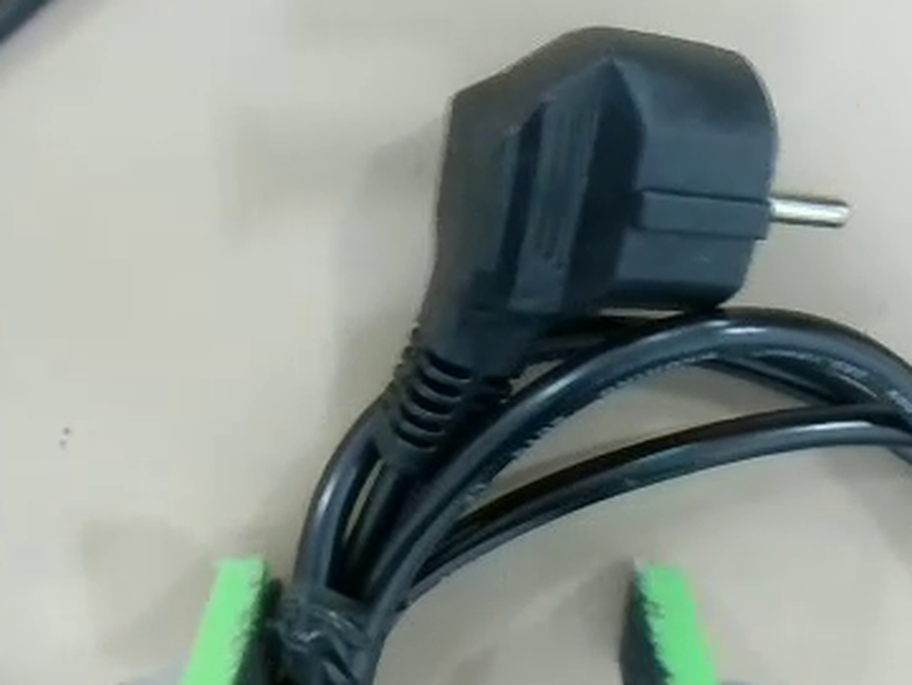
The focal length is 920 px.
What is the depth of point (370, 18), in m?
0.133
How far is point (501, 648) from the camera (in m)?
0.159
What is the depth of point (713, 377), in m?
0.147
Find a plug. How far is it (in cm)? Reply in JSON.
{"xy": [610, 163], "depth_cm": 10.7}
